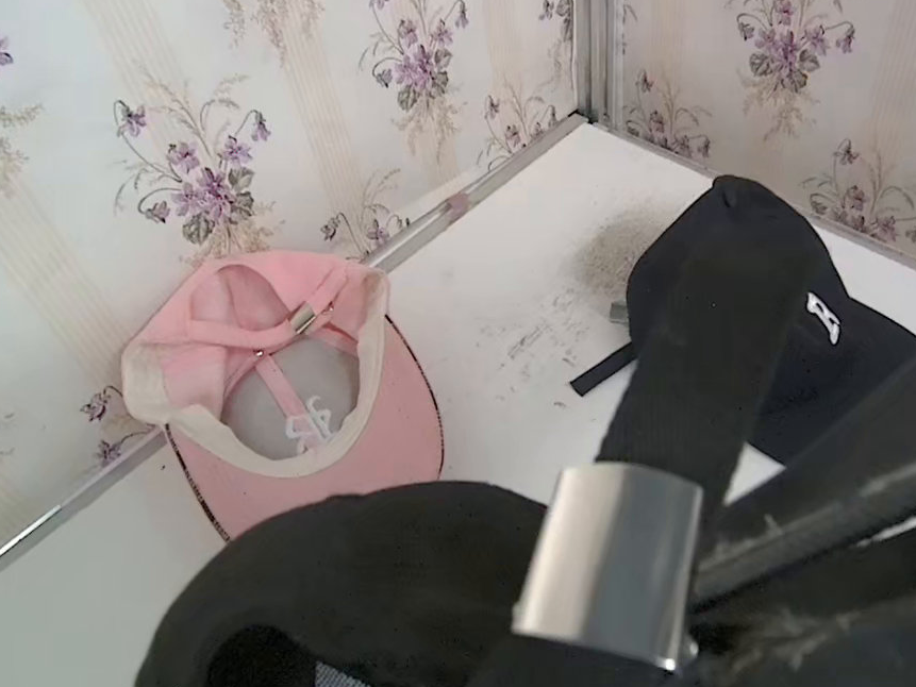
Q1. Tap the pink cap seen at (333, 426) on its right side, camera view. Does the pink cap seen at (333, 426) end up farther or closer, relative to the silver buckle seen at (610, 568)?
A1. farther

Q2. Scanning the photo from left to right, which object comes up first: the pink cap seen at (333, 426) or the silver buckle?
A2. the pink cap

Q3. If the two were slid sideways, each keeping its distance from the camera, until they overlapped in the picture, which of the silver buckle or the pink cap seen at (333, 426) would be partly hidden?
A3. the pink cap

